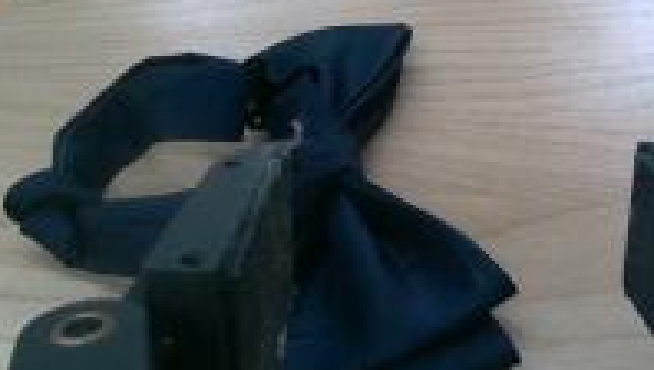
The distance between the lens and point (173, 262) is 7.3 cm.
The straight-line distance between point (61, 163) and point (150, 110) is 2.5 cm.
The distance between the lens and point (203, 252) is 7.5 cm.
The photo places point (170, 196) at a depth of 16.8 cm.
